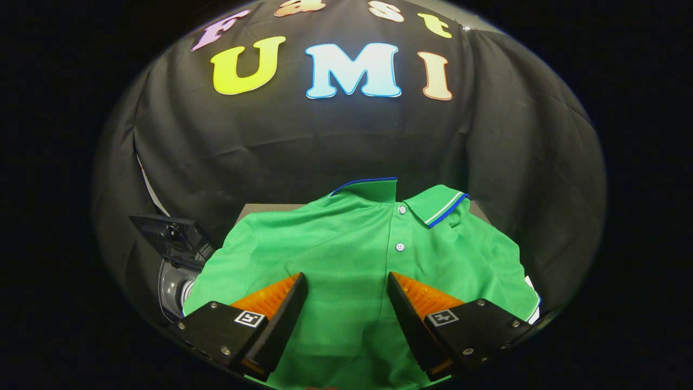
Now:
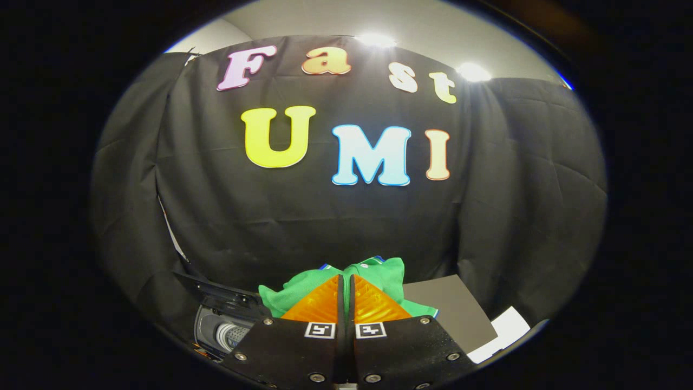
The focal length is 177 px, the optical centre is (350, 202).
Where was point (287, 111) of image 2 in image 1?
[255, 44]
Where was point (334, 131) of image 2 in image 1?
[307, 51]
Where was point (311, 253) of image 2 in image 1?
[290, 184]
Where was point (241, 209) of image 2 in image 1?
[210, 142]
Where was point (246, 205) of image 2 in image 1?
[214, 136]
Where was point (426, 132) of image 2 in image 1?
[419, 53]
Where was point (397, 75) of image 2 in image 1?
[379, 8]
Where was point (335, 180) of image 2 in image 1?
[310, 94]
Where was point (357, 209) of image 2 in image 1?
[338, 127]
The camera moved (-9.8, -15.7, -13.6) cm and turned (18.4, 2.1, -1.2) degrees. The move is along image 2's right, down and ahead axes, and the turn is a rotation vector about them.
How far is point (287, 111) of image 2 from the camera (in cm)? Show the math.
Same point in image 1: (255, 44)
Lens distortion: too large to triangulate
Depth by eye ≈ 62.8 cm
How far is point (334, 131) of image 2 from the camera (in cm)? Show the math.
Same point in image 1: (307, 51)
Lens distortion: too large to triangulate
Depth by eye ≈ 70.4 cm
